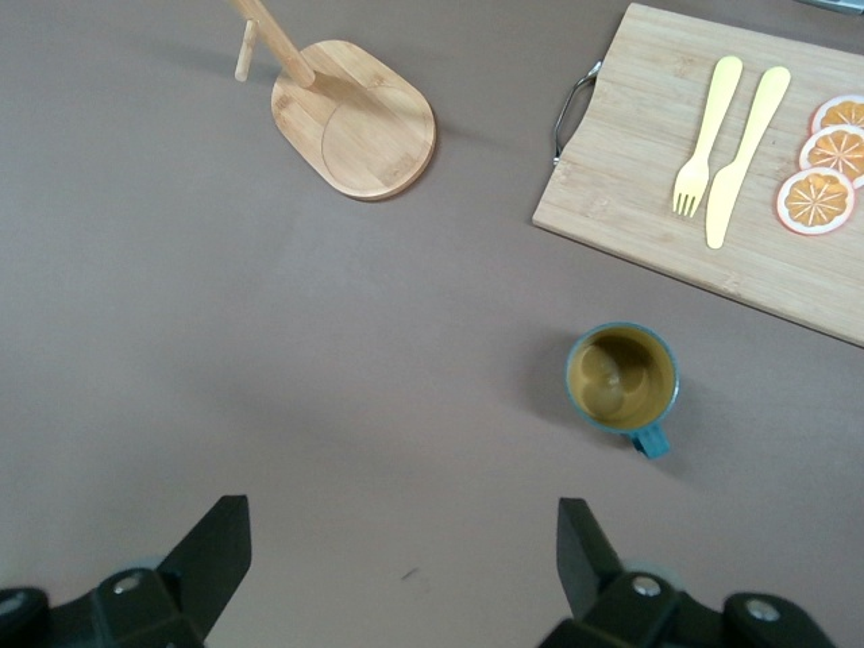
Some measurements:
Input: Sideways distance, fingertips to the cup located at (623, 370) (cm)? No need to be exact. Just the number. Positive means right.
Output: 17
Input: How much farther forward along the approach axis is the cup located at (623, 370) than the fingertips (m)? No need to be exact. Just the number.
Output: 0.30
